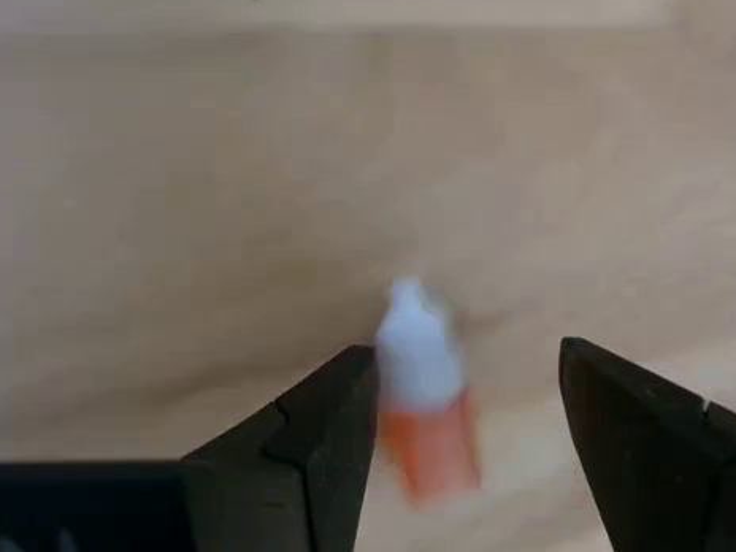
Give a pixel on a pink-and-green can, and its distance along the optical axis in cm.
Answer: Not in frame.
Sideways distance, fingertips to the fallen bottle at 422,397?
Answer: Left 1.0 centimeters.
